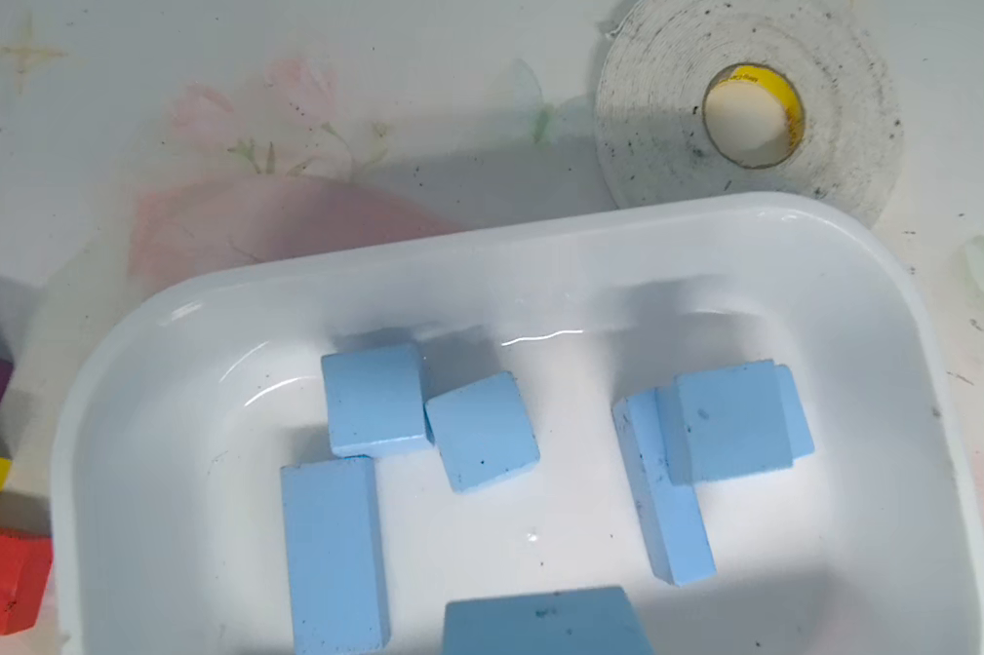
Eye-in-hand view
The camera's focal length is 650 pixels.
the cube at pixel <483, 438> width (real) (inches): 1.2
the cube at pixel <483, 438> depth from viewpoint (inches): 8.2
